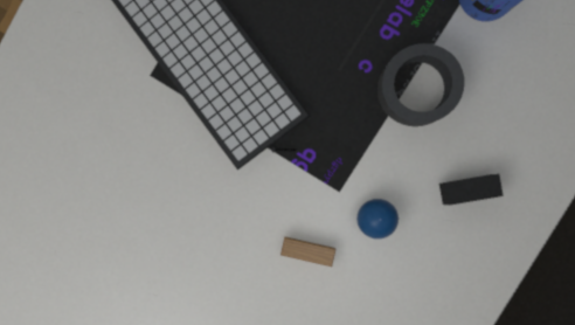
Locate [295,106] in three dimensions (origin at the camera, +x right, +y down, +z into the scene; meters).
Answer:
(0.009, -0.079, 0.931)

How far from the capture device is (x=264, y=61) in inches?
36.88

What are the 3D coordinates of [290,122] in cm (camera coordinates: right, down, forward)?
(0.3, -5.7, 93.3)

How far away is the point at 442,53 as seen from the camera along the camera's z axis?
902 millimetres

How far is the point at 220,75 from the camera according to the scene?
933mm

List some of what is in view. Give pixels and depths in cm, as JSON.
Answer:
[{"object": "block", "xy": [471, 189], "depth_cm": 90.4}, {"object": "ball", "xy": [378, 219], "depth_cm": 88.5}]

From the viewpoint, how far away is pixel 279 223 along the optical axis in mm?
941

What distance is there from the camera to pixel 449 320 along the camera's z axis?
935 mm

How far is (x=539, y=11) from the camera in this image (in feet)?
3.123

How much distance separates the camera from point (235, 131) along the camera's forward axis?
93.3cm

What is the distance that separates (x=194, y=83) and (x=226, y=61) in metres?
0.056

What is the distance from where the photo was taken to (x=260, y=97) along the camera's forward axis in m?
0.935
